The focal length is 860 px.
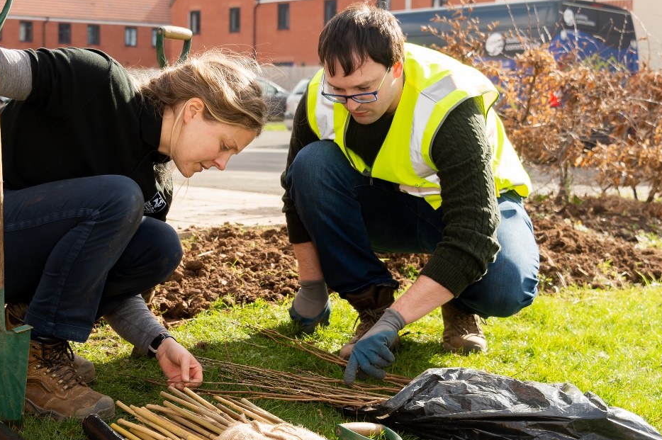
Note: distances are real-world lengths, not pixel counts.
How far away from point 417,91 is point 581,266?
2.42m

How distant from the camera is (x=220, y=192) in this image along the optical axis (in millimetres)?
8841

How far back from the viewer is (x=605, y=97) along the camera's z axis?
806cm

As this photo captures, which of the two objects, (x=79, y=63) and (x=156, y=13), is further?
(x=156, y=13)

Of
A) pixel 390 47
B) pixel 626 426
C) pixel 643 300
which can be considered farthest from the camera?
pixel 643 300

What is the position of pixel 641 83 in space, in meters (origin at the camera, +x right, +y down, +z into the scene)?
(2.90, -1.28, 8.32)

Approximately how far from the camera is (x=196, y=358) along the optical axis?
11.3ft

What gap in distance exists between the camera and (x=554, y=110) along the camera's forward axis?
7929mm

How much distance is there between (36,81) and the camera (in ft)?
8.80

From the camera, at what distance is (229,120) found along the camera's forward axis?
2.90 meters

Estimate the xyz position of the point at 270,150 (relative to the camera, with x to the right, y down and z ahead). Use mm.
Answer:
(-1295, -1482, 18281)

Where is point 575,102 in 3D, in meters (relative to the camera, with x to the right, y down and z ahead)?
(2.18, -1.05, 7.86)

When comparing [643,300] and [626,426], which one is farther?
[643,300]

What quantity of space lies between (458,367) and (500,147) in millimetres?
1047

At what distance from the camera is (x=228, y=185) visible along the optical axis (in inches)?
430

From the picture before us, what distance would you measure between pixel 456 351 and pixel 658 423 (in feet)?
3.03

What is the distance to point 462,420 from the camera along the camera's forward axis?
108 inches

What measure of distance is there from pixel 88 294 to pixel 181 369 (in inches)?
17.7

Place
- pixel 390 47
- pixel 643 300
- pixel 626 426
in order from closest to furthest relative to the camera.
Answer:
pixel 626 426 < pixel 390 47 < pixel 643 300

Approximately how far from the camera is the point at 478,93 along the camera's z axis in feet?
11.3

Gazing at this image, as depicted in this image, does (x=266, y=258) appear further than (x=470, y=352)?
Yes

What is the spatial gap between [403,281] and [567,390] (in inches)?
86.1

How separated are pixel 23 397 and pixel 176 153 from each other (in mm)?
965
